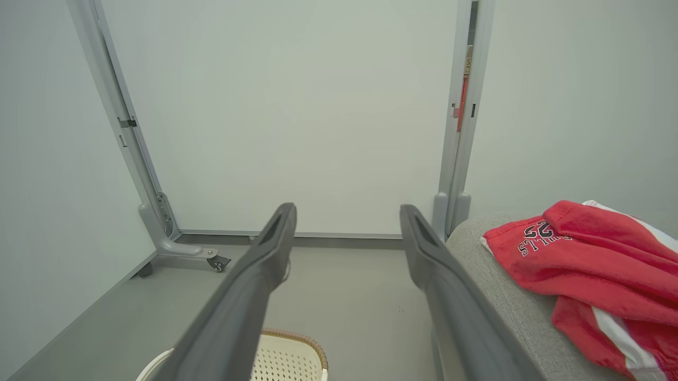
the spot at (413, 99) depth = 27.6 inches
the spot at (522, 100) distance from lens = 26.1 inches
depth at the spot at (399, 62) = 26.3 inches
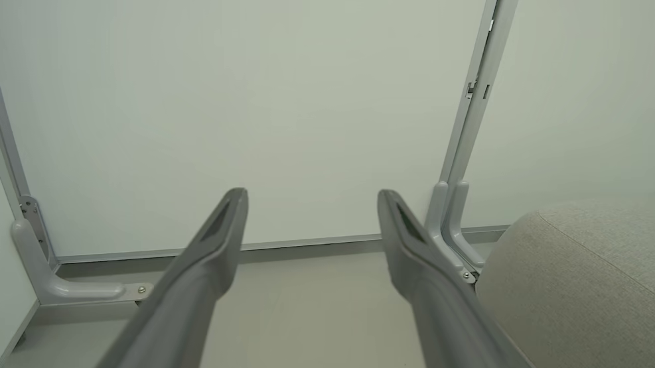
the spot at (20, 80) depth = 20.3 inches
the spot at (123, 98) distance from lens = 22.8 inches
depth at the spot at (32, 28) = 19.3 inches
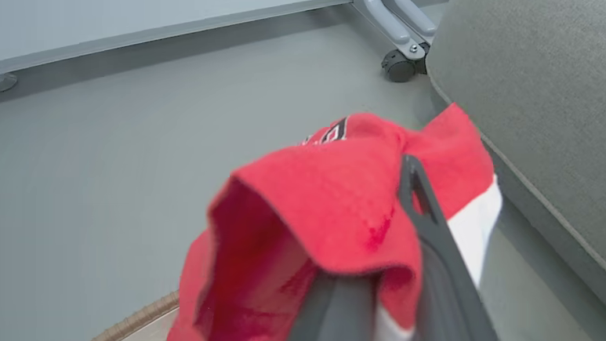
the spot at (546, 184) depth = 15.5 inches
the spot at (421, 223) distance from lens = 3.0 inches
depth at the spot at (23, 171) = 22.0 inches
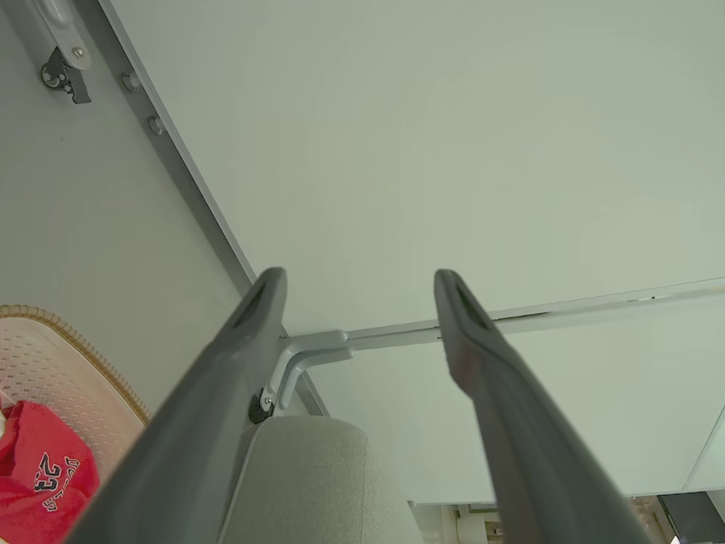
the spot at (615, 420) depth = 42.7 inches
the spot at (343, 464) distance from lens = 24.9 inches
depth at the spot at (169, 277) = 27.6 inches
